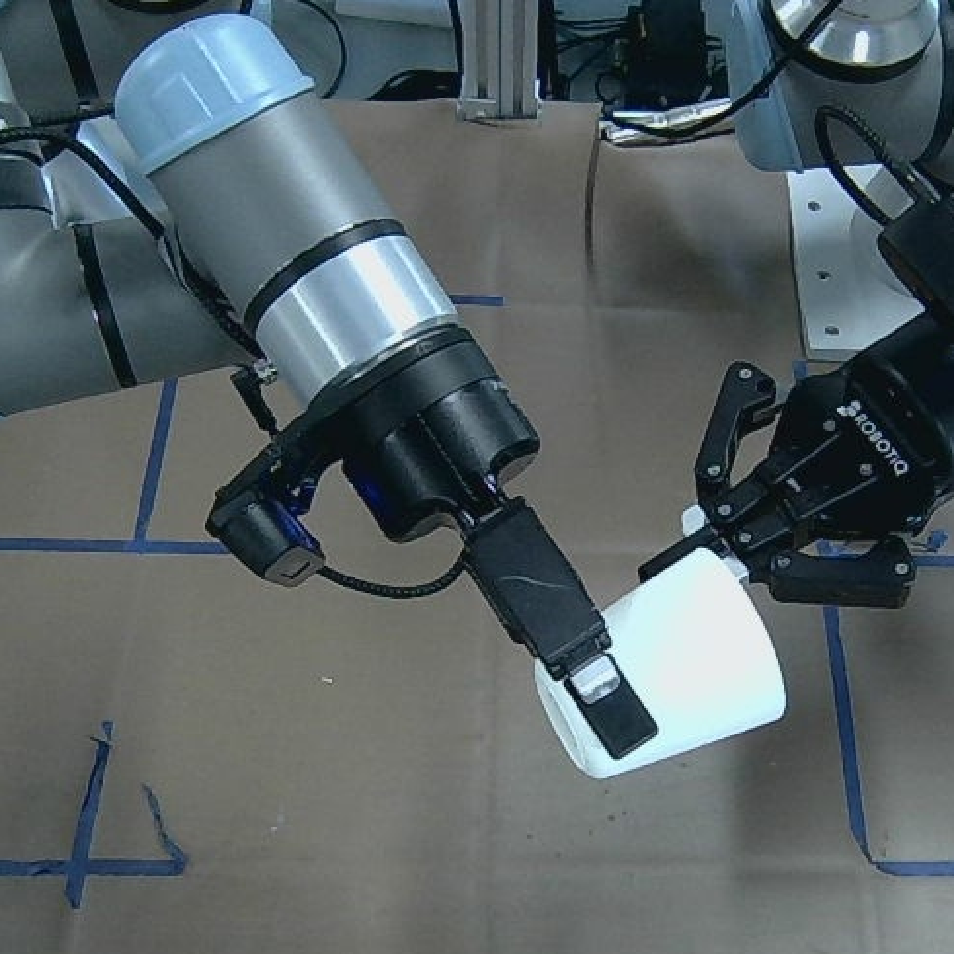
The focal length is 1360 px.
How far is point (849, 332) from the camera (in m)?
1.082
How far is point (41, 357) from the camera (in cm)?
60.5
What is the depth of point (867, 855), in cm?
86.6
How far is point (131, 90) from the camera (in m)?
0.531
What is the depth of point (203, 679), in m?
0.906
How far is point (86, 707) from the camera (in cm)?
89.7
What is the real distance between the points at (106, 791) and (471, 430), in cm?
46.1
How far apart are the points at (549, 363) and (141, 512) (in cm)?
32.8
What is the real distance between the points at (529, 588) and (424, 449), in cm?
7.6
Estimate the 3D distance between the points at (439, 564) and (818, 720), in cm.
28.7
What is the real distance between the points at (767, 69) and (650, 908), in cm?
56.2
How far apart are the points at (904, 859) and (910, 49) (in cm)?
53.0
